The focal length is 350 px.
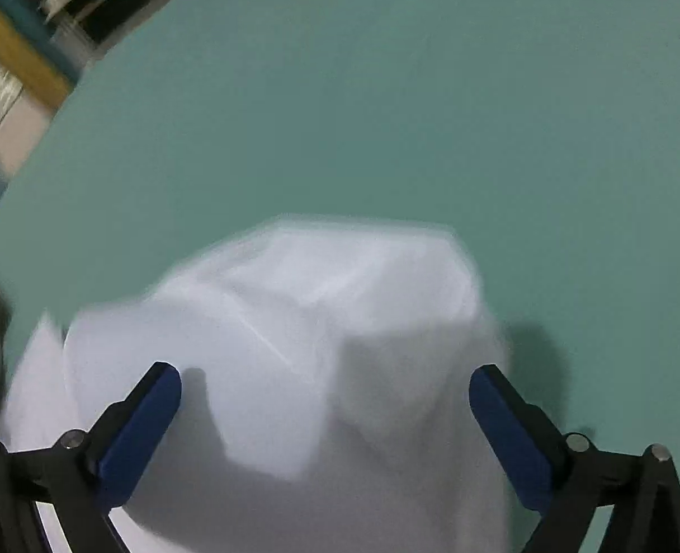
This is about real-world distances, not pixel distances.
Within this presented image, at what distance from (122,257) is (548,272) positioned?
13.69 inches

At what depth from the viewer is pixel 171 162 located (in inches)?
12.44

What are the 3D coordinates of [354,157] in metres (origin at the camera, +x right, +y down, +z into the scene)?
(0.011, -0.088, 0.245)

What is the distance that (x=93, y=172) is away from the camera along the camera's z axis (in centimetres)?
37.9

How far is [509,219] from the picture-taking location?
194mm

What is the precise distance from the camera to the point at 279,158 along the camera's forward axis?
26.7cm

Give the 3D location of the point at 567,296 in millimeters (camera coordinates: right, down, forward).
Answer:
(131, 12, 167)

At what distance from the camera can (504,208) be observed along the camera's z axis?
7.76 inches

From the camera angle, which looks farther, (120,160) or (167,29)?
(167,29)

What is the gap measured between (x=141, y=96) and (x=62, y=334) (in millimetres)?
386

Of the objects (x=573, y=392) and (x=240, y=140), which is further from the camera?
(x=240, y=140)

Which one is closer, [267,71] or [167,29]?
[267,71]

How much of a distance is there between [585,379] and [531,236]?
91 millimetres

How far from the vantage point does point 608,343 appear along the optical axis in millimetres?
149

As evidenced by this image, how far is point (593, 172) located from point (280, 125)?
261 millimetres

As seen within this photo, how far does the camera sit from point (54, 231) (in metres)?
0.360

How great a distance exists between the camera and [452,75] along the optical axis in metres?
0.255

